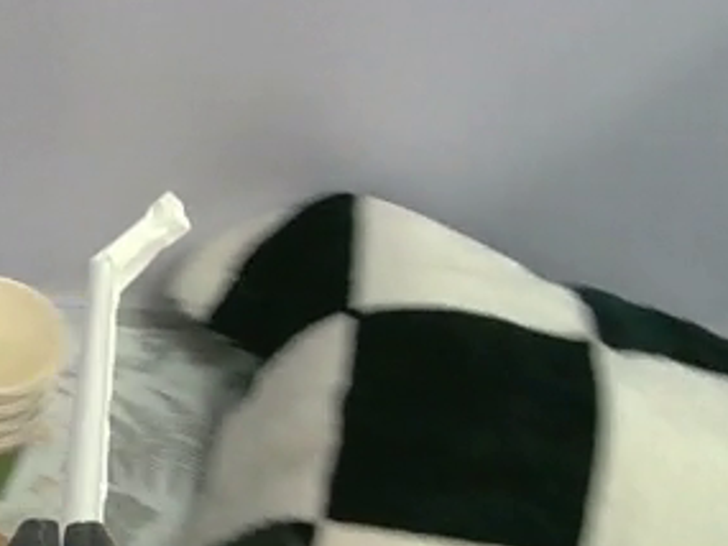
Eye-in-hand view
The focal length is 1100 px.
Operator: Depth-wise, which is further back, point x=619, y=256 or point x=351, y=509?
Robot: point x=619, y=256
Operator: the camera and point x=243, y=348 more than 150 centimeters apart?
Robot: no
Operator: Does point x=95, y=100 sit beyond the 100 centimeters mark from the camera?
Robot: no
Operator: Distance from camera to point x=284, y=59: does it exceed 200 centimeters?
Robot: no
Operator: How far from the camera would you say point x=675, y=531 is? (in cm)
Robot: roughly 67.1 centimeters
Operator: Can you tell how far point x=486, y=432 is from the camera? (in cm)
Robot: roughly 67.2 centimeters
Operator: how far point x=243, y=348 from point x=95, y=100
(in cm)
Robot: roughly 21.9 centimeters
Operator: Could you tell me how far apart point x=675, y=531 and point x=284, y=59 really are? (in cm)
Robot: roughly 38.0 centimeters
